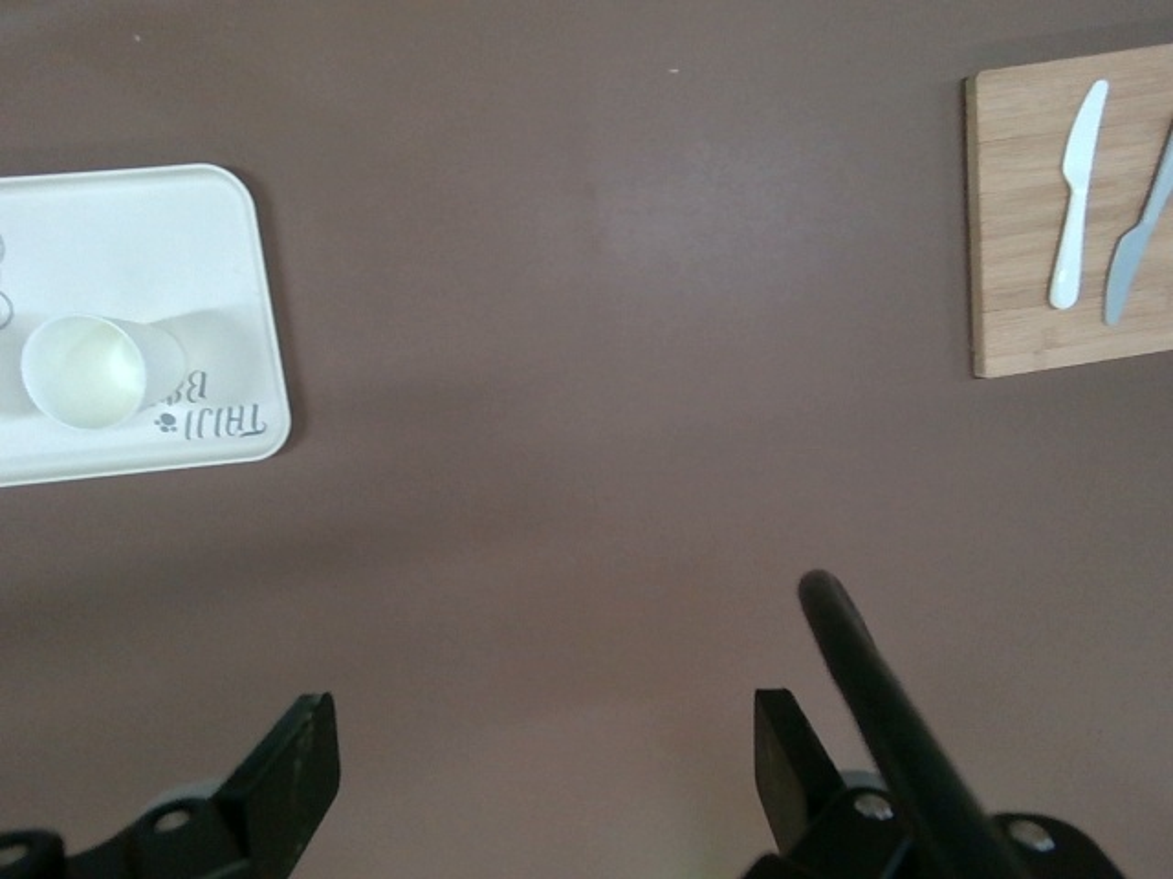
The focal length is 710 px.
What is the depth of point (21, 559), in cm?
55.7
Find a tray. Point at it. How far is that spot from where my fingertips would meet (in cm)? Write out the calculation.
Where the fingertips would meet: pixel (544, 700), depth ~ 16.4 cm
Tray: pixel (153, 246), depth ~ 51.8 cm
Ahead = object depth - fingertip depth = 51.8 - 16.4 = 35.4 cm
Right of the fingertips ~ -31.2 cm
Down from the fingertips ~ -20.5 cm
Total distance = sqrt(ahead**2 + right**2 + down**2) = sqrt(35.4**2 + (-31.2)**2 + (-20.5)**2) = 51.4 cm
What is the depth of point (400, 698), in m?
0.609
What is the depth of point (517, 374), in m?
0.563
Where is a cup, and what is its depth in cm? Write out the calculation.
Location: (92, 370)
Edge pixels: (102, 317), (102, 427)
Size in the image = 427 - 317 = 110 px
Real size ~ 7.9 cm
Depth = focal length * real size / size in the image = 710 * 7.9 / 110 = 51.0 cm
